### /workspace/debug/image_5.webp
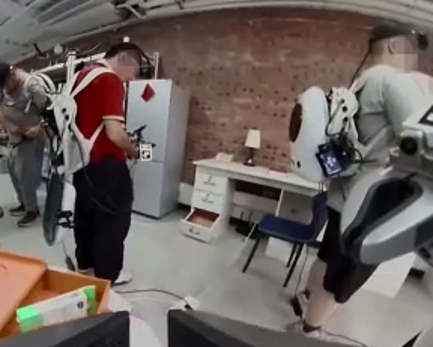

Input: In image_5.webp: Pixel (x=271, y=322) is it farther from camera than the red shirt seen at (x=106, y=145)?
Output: yes
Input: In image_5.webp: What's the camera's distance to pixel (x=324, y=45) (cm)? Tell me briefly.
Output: Maybe 227 cm.
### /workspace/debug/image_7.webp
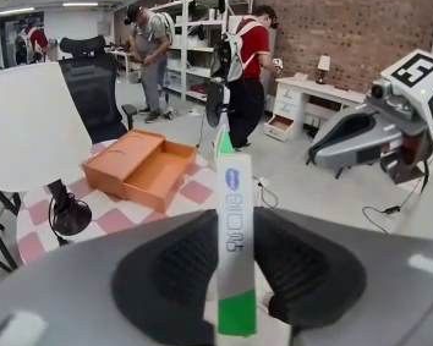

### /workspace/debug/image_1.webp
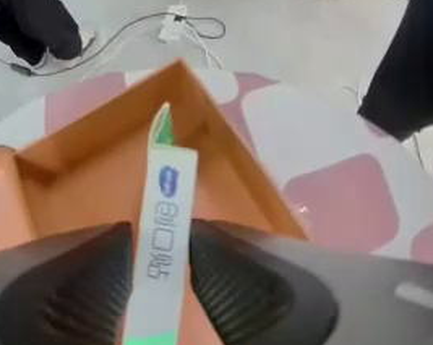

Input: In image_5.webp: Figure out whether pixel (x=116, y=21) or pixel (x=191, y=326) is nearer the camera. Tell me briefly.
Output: That would be pixel (x=191, y=326).
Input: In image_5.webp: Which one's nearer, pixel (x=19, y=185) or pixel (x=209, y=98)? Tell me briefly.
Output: That's pixel (x=19, y=185).
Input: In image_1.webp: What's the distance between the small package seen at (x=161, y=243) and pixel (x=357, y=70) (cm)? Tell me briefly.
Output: roughly 120 cm
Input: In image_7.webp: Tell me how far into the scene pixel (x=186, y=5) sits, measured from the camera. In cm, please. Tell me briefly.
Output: Close to 226 cm.
